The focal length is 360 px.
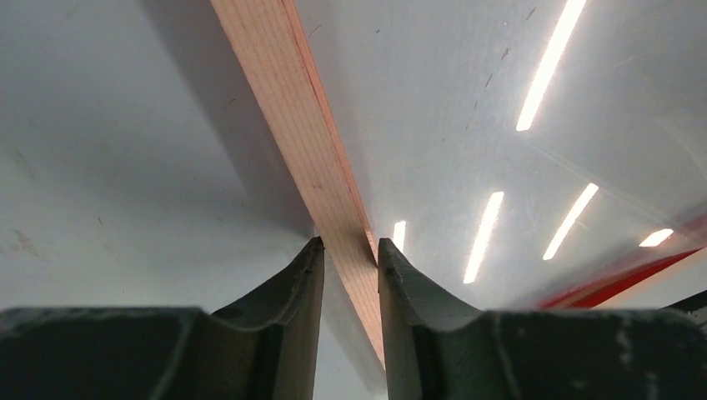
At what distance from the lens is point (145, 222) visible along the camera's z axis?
12.4 centimetres

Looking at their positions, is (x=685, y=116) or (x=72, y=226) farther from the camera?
(x=685, y=116)

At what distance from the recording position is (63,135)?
10.2 centimetres

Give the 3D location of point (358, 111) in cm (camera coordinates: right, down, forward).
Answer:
(0.1, -3.2, 12.9)

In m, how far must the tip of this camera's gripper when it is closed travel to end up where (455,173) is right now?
0.058

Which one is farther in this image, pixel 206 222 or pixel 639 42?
pixel 639 42

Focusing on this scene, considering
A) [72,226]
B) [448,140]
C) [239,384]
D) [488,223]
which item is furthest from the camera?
[488,223]

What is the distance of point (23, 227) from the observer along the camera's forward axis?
0.365 feet

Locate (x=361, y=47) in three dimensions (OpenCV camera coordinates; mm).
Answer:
(2, -50, 117)

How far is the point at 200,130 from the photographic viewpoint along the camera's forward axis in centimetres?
11.4

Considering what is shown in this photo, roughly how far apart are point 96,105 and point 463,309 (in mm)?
111

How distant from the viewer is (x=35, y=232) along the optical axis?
11.3 cm

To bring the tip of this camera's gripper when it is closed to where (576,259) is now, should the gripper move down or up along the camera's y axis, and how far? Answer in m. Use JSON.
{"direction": "down", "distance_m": 0.022}

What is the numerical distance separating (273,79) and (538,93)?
0.384ft

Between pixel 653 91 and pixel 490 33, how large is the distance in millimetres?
112

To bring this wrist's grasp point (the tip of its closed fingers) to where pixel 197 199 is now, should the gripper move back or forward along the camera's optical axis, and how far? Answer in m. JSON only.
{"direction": "back", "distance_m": 0.023}

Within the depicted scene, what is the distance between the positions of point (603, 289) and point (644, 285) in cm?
4.8

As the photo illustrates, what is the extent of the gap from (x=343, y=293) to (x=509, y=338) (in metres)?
0.154

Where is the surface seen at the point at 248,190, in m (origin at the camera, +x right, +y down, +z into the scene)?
(-0.039, -0.004, 0.132)

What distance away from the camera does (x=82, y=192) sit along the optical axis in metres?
0.112

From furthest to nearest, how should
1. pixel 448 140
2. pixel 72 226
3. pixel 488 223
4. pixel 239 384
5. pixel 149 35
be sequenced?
1. pixel 488 223
2. pixel 448 140
3. pixel 72 226
4. pixel 149 35
5. pixel 239 384

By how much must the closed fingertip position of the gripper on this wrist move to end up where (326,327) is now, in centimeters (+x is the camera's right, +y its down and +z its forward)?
(-1.4, 4.9, 4.3)

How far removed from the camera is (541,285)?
24.9 centimetres

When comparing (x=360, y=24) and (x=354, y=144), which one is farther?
(x=354, y=144)

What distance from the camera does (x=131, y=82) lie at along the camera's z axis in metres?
0.100

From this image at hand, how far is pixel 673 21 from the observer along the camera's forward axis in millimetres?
158
